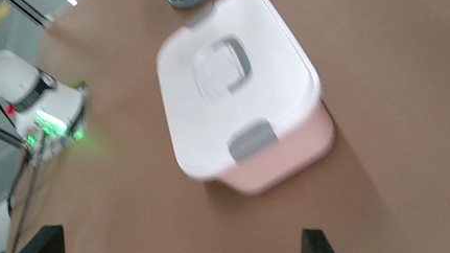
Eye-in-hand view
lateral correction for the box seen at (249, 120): right 2.5 in
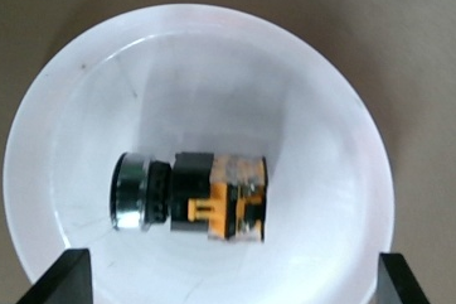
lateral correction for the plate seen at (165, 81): left 1.5 in
